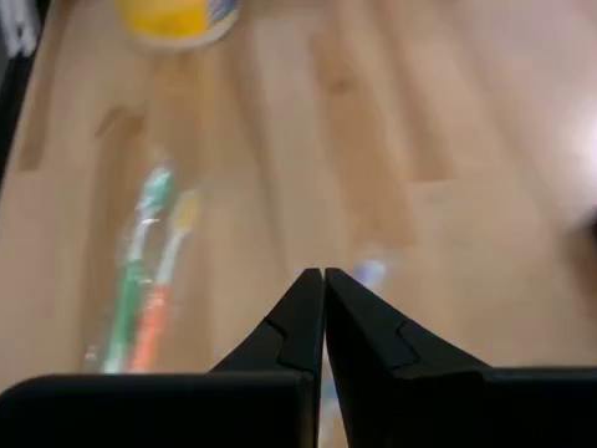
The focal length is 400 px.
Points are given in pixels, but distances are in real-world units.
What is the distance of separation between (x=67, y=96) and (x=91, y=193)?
10.0cm

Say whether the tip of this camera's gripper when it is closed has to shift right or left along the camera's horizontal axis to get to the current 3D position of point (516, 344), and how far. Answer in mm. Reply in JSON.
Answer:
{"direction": "right", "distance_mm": 120}

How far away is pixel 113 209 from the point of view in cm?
26.9

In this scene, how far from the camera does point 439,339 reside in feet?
0.226

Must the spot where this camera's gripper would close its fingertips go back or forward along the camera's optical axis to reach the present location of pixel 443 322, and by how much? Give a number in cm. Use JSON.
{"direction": "forward", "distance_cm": 13.5}

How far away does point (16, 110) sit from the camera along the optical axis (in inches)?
12.14

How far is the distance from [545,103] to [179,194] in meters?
0.305

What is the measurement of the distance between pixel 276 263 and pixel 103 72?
0.222 m

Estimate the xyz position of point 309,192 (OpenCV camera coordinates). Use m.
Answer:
(0.007, -0.022, 0.284)

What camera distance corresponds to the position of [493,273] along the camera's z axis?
262 mm

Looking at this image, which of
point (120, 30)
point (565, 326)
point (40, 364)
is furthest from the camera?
point (120, 30)

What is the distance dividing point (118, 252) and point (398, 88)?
0.825 feet

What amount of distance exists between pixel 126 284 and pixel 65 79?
195 mm

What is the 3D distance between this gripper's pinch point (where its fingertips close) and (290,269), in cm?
14.7

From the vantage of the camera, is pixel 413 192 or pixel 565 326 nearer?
pixel 565 326

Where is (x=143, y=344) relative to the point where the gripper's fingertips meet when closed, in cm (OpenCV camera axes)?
(-9.7, 5.1, 11.9)

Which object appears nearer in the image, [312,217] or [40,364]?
[40,364]

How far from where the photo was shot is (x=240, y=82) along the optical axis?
13.02 inches

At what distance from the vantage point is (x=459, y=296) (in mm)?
253

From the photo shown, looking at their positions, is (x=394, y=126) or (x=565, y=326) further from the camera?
(x=394, y=126)

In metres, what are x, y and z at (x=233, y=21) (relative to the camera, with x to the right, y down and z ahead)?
(-0.059, -0.181, 0.358)

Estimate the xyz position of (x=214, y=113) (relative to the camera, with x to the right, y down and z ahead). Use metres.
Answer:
(-0.066, -0.086, 0.314)

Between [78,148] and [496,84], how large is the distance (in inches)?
13.49

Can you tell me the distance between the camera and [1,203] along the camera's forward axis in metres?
0.268

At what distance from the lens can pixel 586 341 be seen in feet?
0.795

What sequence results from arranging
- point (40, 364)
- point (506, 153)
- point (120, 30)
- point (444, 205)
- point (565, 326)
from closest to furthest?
point (40, 364) < point (565, 326) < point (444, 205) < point (506, 153) < point (120, 30)

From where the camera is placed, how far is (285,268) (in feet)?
0.839
